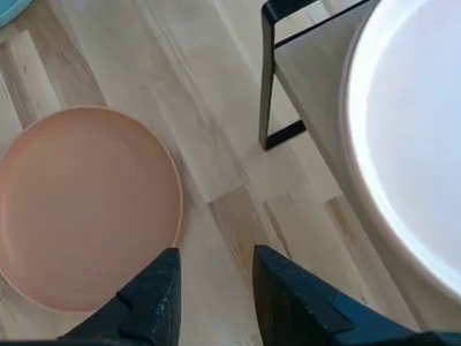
What move do the gripper fingers need, in their own frame, to reach the white plate at pixel <445, 88>, in cm? Digits only. Use signs: + is left and up and forward.

-11.7, 4.3, 9.1

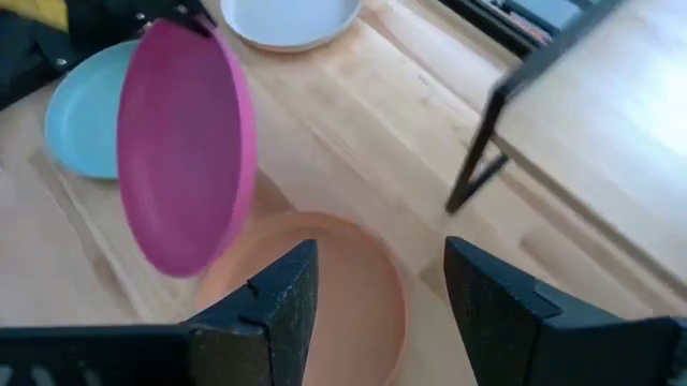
What move do the gripper fingers need, in their own frame, to reach the white plate at pixel <287, 26>, in cm? Digits only. Positive means left and up and forward.

9.3, 10.1, 40.4

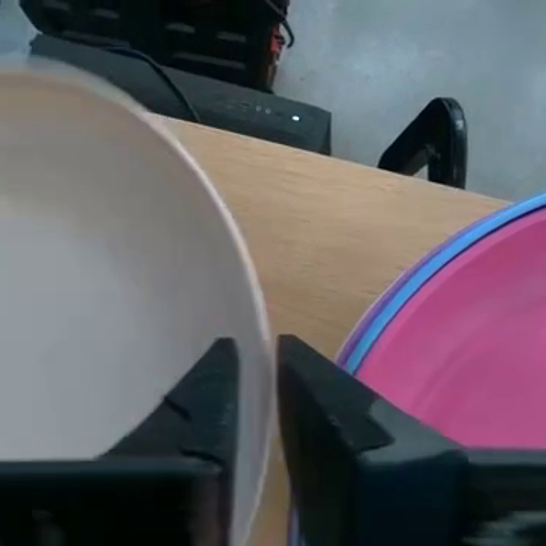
What move do the gripper fingers need, in their own frame, to reach the white plate at pixel <5, 279>, in cm? Digits only. Count left and up and forward as positive.

6.9, 0.5, 3.3

